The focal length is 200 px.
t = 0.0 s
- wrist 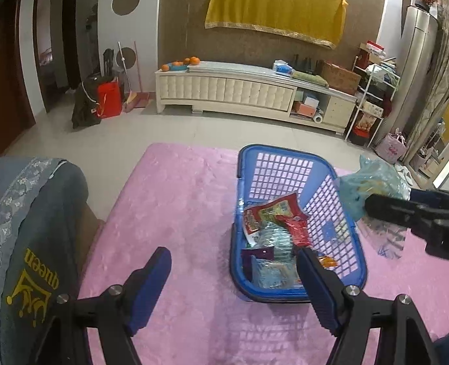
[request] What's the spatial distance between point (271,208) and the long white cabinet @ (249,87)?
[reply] 1.333 m
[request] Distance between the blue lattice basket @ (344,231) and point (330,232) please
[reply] Roughly 0.038 m.
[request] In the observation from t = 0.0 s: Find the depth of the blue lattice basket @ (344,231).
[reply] Close to 0.255 m.
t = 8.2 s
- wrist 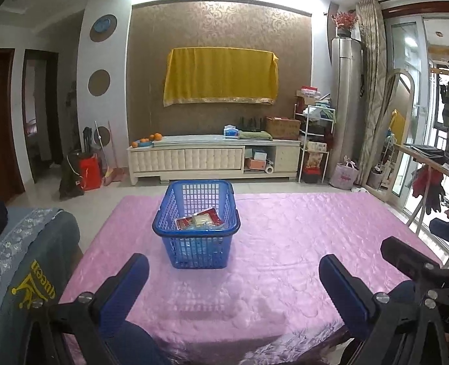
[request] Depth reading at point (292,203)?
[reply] Its depth is about 0.736 m.
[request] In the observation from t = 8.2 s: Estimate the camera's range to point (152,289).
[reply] Approximately 0.366 m.
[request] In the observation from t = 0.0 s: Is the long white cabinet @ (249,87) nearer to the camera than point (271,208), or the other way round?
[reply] It looks like point (271,208) is nearer.
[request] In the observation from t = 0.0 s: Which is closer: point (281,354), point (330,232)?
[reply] Point (281,354).
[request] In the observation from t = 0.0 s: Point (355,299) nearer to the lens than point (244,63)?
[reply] Yes.
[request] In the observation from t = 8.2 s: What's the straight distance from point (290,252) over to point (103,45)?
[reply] ~2.546 m
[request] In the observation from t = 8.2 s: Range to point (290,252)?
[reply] Its depth is about 0.488 m.
